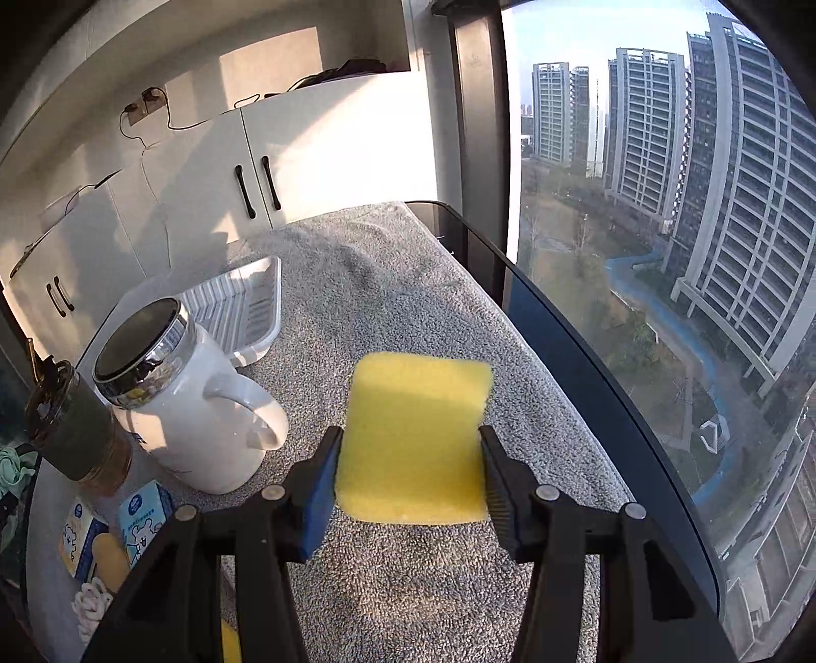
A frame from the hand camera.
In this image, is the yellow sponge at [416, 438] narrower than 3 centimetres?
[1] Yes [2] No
[2] No

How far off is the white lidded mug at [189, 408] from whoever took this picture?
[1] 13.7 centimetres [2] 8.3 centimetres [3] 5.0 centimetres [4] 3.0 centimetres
[1] 13.7 centimetres

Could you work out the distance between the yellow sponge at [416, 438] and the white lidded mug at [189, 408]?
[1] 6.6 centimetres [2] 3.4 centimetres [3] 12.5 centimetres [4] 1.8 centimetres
[3] 12.5 centimetres

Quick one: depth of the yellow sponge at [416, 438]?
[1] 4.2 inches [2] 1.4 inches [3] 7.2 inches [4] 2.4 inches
[1] 4.2 inches

